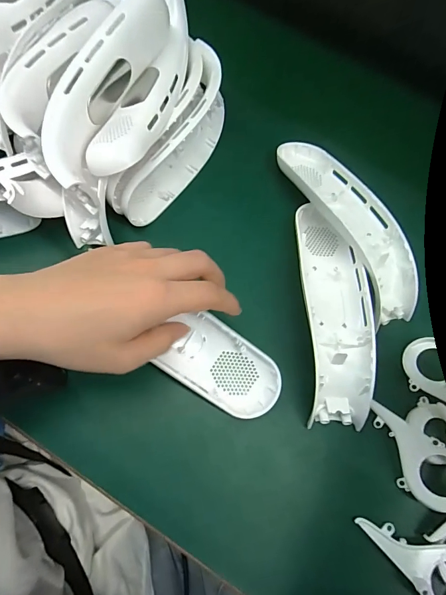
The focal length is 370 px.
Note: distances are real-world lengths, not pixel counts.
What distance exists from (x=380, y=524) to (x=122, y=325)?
0.237m

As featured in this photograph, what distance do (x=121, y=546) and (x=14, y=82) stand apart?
0.417 m

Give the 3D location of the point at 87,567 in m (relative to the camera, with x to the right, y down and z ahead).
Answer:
(-0.119, 0.237, 0.325)

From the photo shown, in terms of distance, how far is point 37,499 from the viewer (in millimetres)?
329

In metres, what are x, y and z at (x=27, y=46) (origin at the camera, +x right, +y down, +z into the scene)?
(-0.165, -0.212, 0.311)

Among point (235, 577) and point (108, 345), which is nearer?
point (108, 345)

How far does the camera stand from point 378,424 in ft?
0.984

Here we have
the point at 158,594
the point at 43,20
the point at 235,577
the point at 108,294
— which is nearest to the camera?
the point at 108,294

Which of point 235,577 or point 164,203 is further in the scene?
point 164,203

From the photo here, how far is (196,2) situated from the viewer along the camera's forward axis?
464 mm

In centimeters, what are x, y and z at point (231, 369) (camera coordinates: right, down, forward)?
(0.7, 5.9, 30.2)

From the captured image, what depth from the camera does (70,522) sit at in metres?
0.333

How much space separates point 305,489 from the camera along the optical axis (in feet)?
0.939

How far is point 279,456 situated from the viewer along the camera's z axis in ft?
0.969

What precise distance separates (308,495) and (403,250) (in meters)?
0.209

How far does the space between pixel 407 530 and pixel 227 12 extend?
0.570 m

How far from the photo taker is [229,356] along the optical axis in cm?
30.1

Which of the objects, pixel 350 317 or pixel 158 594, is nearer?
pixel 350 317

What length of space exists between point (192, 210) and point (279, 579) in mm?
314

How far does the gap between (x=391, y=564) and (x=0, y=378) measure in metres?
0.297

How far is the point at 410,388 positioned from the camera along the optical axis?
0.304 meters

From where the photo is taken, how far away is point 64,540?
0.323m

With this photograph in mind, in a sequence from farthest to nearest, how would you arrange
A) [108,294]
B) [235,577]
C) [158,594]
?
[158,594], [235,577], [108,294]
